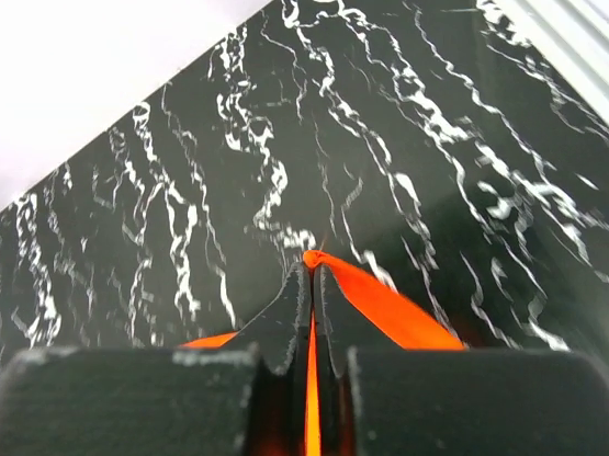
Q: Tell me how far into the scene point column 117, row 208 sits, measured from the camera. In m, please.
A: 0.51 meters
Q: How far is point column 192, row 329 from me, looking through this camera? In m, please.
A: 0.42 meters
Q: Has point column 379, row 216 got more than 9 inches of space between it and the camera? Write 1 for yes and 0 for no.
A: 1
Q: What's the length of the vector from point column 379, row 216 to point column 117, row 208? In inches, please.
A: 12 inches
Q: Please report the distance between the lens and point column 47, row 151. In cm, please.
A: 55 centimeters
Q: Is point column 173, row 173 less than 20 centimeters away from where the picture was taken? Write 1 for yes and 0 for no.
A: 0
